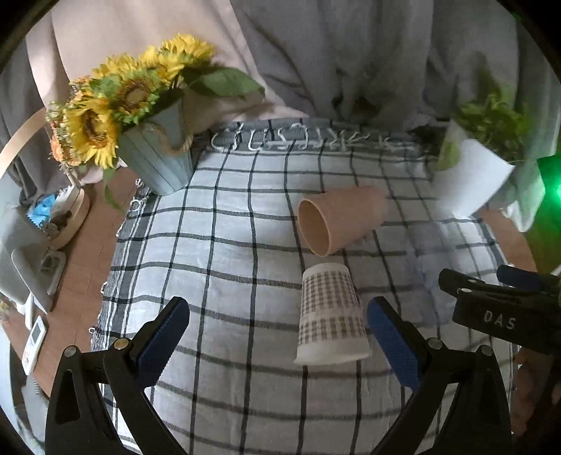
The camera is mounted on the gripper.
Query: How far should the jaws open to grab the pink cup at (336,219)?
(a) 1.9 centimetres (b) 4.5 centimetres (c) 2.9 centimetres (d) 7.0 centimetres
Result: d
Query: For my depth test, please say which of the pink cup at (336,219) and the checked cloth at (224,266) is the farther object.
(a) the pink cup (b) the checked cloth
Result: b
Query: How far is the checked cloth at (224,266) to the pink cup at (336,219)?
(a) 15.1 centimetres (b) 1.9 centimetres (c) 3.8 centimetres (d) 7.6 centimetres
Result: a
